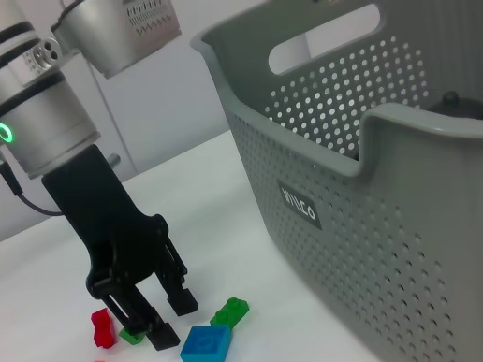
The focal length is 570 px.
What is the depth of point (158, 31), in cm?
36.0
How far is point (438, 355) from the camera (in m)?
0.29
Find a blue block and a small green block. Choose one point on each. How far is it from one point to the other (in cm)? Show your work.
Blue block: at (207, 343), depth ~ 42.5 cm
Small green block: at (236, 308), depth ~ 45.3 cm
Gap in the image plane ~ 3.3 cm
Depth gap = 45.3 - 42.5 = 2.8 cm
Distance = sqrt(gap in the image plane**2 + depth gap**2) = sqrt(3.3**2 + 2.8**2) = 4.3 cm
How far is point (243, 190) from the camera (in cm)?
64.2
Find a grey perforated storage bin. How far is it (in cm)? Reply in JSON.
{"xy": [380, 229], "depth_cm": 27.6}
